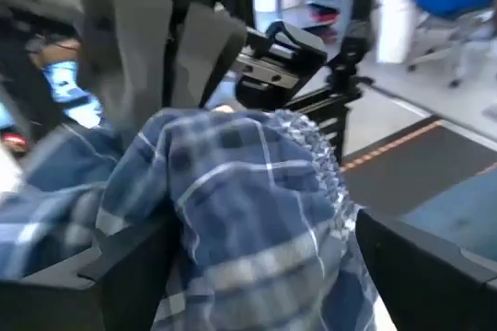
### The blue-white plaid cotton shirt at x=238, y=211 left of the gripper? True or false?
True

